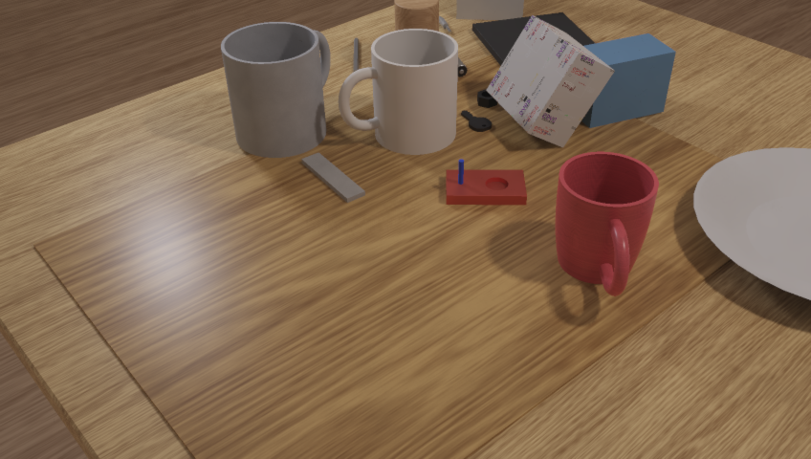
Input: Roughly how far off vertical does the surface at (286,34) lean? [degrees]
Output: 0
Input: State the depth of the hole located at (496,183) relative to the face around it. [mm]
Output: 4
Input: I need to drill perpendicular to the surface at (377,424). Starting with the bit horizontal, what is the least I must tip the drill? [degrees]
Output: 90
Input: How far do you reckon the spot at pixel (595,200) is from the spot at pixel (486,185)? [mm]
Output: 105
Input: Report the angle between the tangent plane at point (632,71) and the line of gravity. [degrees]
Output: 0
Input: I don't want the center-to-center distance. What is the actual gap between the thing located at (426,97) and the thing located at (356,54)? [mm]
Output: 104
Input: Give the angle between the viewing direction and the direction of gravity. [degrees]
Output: 52
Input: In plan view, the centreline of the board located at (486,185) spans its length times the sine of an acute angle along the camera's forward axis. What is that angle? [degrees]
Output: 2
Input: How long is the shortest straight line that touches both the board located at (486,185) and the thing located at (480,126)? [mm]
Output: 79
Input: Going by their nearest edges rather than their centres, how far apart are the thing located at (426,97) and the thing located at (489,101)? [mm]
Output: 43
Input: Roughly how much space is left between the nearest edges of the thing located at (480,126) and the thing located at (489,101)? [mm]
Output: 19
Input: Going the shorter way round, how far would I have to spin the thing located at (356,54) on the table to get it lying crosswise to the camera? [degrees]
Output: 87
